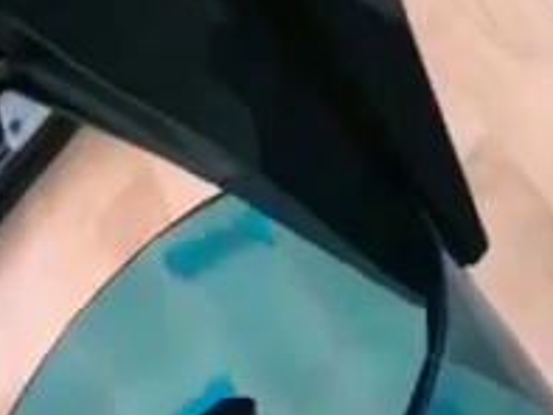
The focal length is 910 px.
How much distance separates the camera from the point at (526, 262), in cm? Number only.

28.8

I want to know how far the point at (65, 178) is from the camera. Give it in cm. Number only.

50.9

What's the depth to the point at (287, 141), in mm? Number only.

118

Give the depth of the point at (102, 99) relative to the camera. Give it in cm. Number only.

11.3

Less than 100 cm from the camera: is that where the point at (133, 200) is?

Yes

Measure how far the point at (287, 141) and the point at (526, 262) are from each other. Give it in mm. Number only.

189

